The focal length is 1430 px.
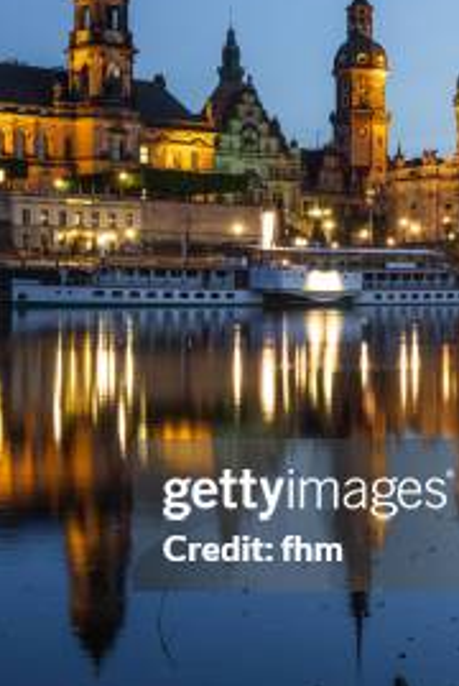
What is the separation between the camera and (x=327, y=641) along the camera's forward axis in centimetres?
1305

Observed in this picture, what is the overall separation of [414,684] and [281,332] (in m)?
57.4

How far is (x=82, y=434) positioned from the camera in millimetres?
27442

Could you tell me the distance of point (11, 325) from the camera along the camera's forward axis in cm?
7271

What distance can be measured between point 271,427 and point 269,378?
12266mm

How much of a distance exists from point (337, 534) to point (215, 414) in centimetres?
1397

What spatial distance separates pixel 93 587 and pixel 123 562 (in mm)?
1153

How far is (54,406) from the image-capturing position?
32436 mm

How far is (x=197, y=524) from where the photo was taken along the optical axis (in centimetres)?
1872

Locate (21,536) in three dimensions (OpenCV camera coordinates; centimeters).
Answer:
(-251, 234, 1749)

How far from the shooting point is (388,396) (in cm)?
3597

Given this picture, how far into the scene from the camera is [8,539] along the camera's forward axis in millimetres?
17316

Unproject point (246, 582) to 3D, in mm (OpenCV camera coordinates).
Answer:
(176, 2518, 15198)

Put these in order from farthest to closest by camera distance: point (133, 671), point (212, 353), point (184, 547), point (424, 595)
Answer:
point (212, 353), point (184, 547), point (424, 595), point (133, 671)

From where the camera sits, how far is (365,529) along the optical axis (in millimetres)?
18169

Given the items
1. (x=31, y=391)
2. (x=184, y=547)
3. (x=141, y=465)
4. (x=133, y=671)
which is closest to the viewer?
(x=133, y=671)

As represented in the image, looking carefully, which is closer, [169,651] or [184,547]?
[169,651]

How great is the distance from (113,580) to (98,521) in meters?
3.15

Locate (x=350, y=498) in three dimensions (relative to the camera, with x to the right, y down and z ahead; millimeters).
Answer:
(1708, 2188, 20242)

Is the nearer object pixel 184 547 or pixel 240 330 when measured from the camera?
pixel 184 547

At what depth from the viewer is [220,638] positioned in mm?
13098

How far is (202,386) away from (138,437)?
38.0 feet

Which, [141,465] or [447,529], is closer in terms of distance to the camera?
[447,529]
